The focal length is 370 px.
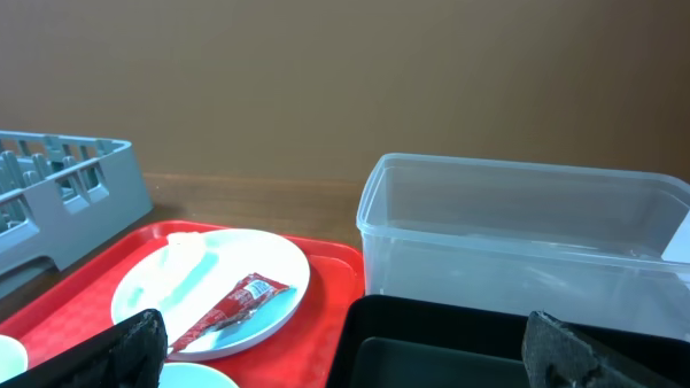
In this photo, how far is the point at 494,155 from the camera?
59.4 cm

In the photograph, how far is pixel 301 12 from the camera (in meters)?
0.53

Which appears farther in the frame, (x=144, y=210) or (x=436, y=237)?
(x=144, y=210)

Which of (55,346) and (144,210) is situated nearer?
(55,346)

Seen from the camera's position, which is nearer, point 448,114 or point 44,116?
point 448,114

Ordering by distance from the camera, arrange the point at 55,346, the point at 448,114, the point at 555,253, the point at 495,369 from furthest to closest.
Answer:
the point at 448,114 > the point at 55,346 > the point at 495,369 > the point at 555,253

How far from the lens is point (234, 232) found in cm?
44.6

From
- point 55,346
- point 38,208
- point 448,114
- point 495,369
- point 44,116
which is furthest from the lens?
point 44,116

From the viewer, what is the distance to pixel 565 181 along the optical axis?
16.31 inches

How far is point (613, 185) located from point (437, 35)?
0.30 meters

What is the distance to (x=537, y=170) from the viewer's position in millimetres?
415

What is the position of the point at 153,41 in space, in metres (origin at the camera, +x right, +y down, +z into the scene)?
(-0.300, -0.238, 0.576)

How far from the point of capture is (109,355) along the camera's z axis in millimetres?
73

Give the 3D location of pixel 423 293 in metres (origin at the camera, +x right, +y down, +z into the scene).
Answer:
(0.067, 0.085, 0.320)

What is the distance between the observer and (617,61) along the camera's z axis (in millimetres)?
512

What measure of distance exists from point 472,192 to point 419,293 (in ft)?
0.57

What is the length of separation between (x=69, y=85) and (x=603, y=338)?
2.646 ft

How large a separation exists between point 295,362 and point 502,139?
45.6 cm

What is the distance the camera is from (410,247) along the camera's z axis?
296 mm

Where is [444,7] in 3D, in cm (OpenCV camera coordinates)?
(13.8, -25.8, 51.0)

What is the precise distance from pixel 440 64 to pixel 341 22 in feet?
0.51

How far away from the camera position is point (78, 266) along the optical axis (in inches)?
16.67

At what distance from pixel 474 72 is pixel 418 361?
1.361 ft
